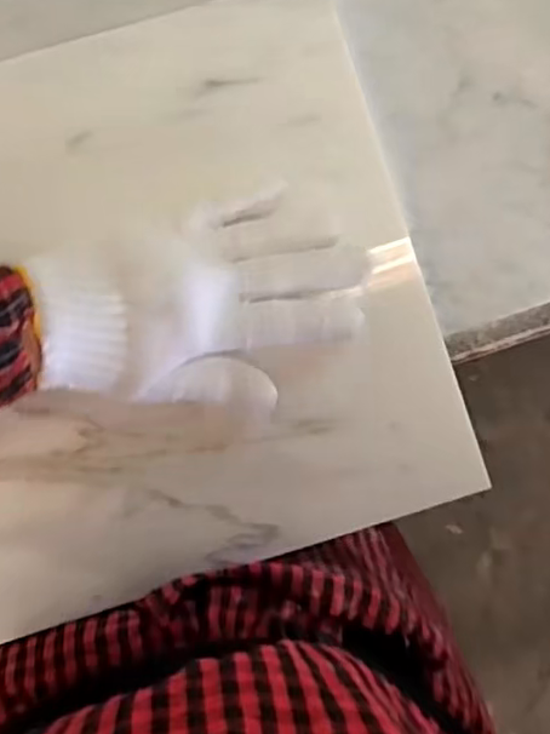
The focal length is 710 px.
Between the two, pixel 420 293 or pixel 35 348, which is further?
pixel 420 293

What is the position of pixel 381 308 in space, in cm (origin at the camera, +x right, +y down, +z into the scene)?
(5.7, -3.4, 38.8)

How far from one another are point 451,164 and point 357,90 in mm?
69

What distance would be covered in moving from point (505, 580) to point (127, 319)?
106.4 centimetres

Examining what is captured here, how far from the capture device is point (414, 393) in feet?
1.305

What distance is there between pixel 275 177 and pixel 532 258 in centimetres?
15.4

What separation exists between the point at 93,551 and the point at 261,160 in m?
0.229

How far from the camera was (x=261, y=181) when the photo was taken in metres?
0.378

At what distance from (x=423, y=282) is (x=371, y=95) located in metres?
0.112

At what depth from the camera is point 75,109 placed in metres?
0.381

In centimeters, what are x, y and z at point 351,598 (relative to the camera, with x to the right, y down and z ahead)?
(3.9, 11.6, 39.1)

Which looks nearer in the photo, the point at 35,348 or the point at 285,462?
the point at 35,348

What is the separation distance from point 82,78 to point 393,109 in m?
0.178

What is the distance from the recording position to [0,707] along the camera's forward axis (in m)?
0.376

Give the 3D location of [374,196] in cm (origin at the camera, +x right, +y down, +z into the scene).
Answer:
(5.5, -9.5, 38.6)

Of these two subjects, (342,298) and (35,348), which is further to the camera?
(342,298)

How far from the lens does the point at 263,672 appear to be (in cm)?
25.1

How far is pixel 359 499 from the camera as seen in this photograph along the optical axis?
1.330 feet

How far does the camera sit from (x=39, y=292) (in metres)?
0.324

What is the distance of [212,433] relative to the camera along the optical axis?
15.35 inches

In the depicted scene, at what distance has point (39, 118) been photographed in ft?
1.248
